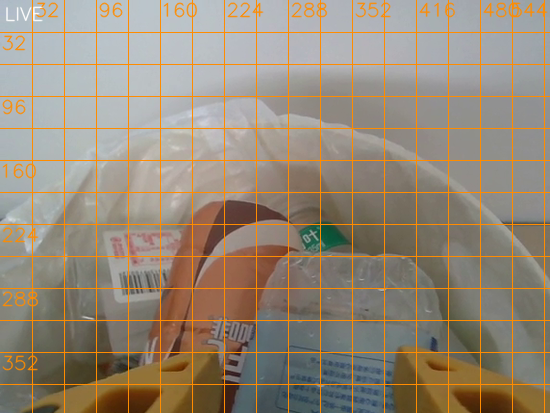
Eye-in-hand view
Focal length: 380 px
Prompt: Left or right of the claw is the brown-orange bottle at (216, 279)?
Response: Left.

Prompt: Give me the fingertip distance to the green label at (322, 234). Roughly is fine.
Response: 122 millimetres.

